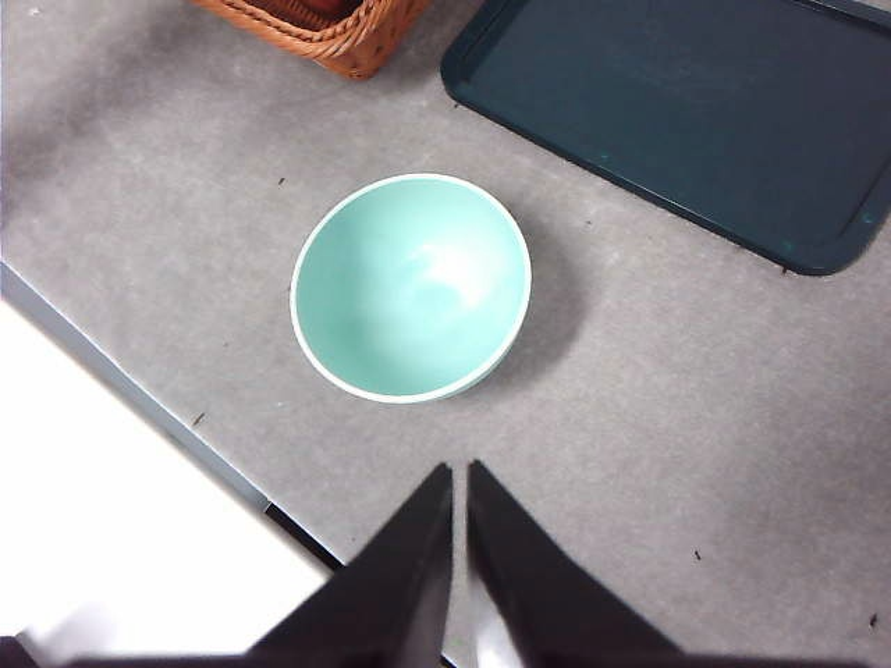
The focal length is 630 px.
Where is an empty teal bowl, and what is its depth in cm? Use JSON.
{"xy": [411, 285], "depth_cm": 36.1}
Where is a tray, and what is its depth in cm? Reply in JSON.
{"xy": [684, 112], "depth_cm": 36.3}
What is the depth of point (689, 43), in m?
0.377
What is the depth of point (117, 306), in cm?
40.2
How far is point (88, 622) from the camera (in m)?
0.338
